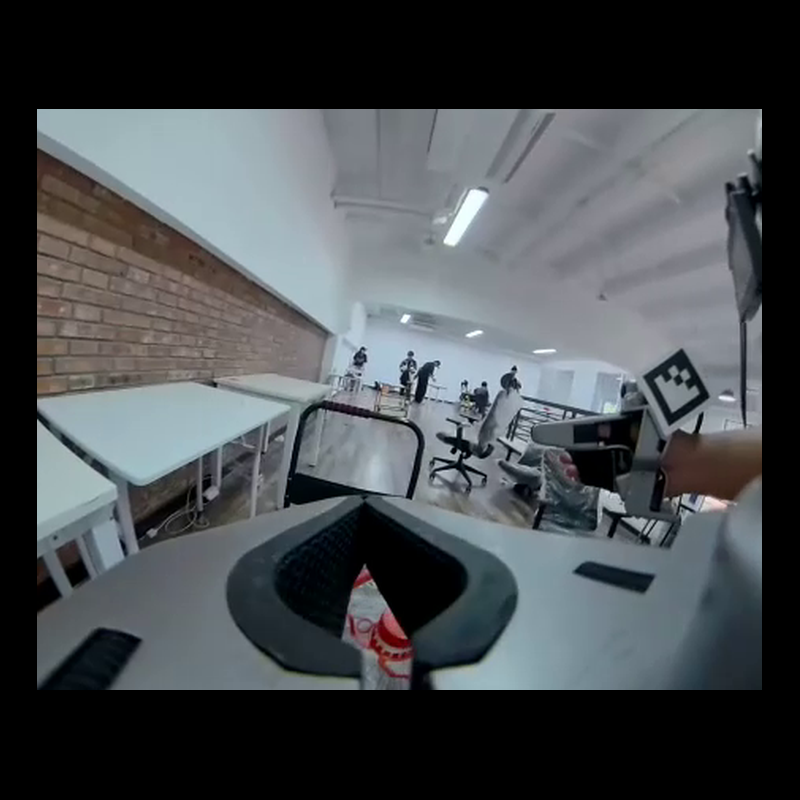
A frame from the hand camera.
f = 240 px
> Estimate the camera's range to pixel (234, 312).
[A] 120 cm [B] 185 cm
A
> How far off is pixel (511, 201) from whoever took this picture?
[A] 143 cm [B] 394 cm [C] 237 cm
C
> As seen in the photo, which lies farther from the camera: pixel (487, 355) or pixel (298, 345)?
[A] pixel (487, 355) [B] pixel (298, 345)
A
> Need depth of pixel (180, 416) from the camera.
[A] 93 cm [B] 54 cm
B
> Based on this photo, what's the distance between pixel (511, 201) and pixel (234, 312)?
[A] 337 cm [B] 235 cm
A
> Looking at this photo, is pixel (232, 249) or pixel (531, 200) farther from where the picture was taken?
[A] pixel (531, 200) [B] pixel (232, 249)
A
